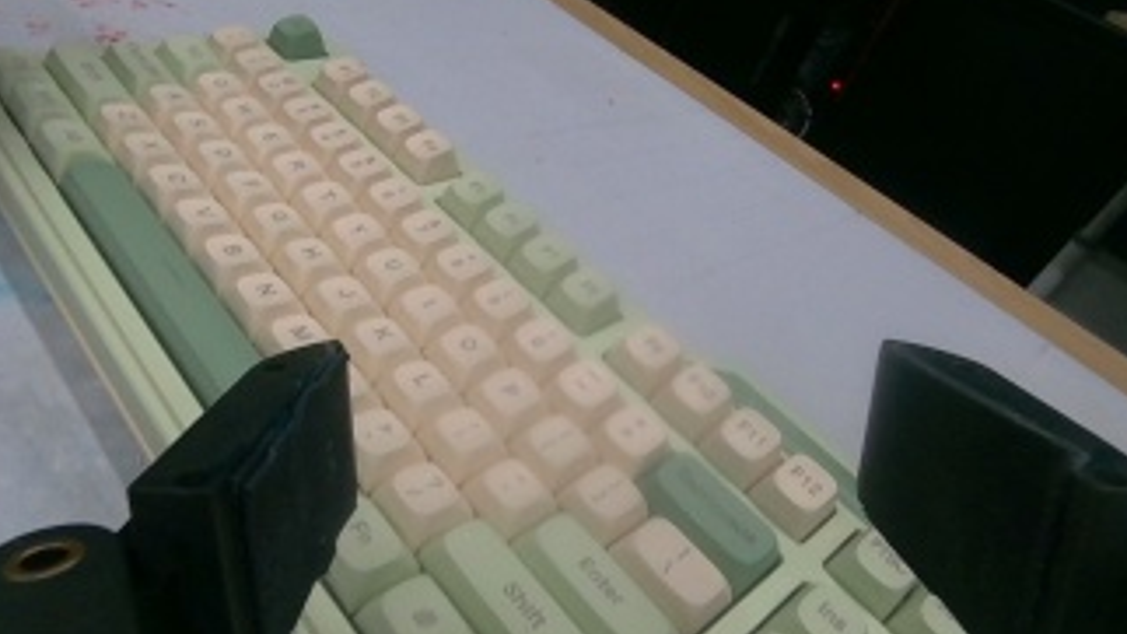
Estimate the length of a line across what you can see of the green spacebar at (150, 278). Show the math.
Actual size ~ 1.7 cm
Endpoints: (128, 293), (183, 256)
Apparent size = sqrt((183 - 128)**2 + (293 - 256)**2) = 66 px
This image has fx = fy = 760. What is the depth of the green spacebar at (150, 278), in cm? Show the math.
Distance = focal length * actual size / apparent size = 760 * 1.7 / 66 = 19.6 cm
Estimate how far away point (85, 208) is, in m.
0.22
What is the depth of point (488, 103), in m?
0.40
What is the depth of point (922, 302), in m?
0.37
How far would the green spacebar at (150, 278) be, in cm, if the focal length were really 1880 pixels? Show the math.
Distance = focal length * actual size / apparent size = 1880 * 1.7 / 66 = 48.4 cm
